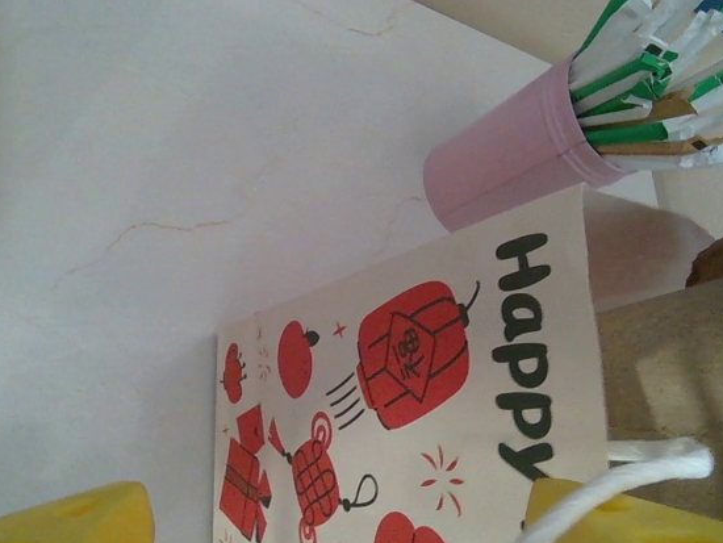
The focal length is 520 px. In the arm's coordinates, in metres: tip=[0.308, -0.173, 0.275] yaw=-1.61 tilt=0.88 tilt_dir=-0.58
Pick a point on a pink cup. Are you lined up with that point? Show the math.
Pink cup: at (527, 150)
Going straight down, the gripper lands at: (108, 476)
Offset right in the picture: about 0.257 m
Offset up in the picture: about 0.235 m
Picture right, in the arm's axes = (cos(yaw), sin(yaw)) = (cos(-1.61), sin(-1.61)) = (-0.039, -0.999)
Picture up, in the arm's axes = (-sin(yaw), cos(yaw)) = (0.999, -0.039)
Move = offset right * picture right + offset up * picture up = 0.257 * (-0.039, -0.999) + 0.235 * (0.999, -0.039) = (0.225, -0.266) m
Target = tip + move = (0.308, -0.173) + (0.225, -0.266) = (0.533, -0.439) m
Distance to move = sqrt(0.225^2 + (-0.266)^2) = 0.348 m
Lined up (within 0.02 m)? 0.348 >= 0.02, so no
